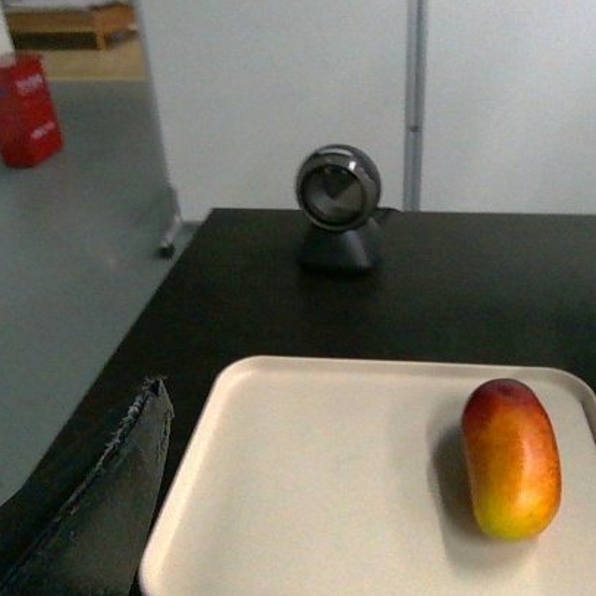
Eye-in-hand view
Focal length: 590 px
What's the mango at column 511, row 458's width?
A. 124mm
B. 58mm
B. 58mm
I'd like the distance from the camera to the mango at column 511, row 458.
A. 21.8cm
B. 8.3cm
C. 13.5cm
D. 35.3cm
D. 35.3cm
